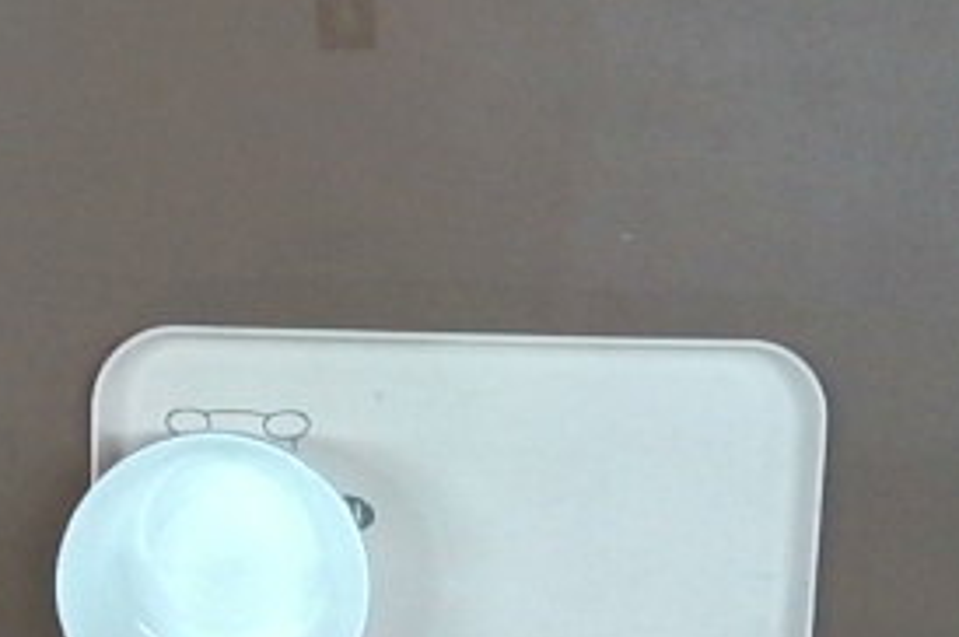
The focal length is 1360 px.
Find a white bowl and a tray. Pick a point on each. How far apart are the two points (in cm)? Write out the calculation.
White bowl: at (215, 558), depth ≈ 55.7 cm
Tray: at (589, 509), depth ≈ 57.6 cm
Offset in the image plane ≈ 15.8 cm
Depth offset = 57.6 − 55.7 = 1.9 cm
Straight-line distance = √(offset in the image plane² + depth offset²) = √(15.8² + 1.9²) = 15.9 cm
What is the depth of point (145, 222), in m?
0.56
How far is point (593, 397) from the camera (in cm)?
57.0
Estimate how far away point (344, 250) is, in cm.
56.0
